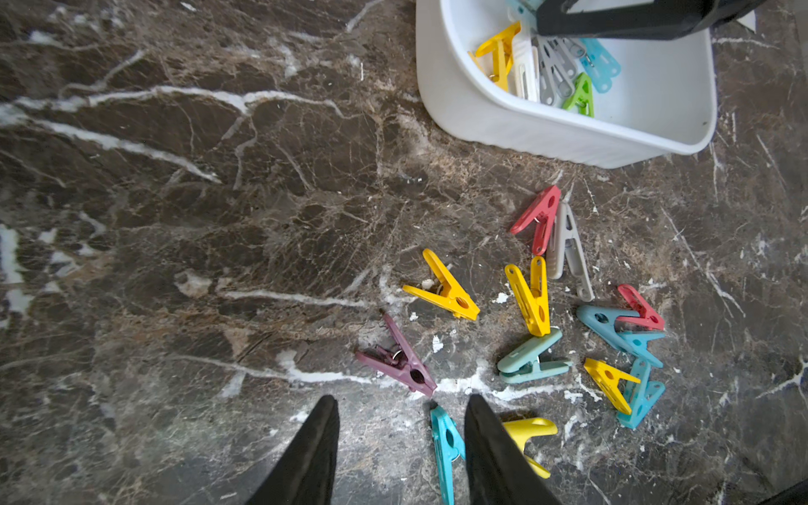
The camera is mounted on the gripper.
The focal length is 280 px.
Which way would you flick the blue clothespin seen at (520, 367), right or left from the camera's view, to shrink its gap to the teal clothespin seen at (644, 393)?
right
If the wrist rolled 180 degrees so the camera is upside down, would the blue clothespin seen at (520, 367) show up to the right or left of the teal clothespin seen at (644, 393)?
right
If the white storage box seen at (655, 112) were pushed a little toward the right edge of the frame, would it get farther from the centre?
yes
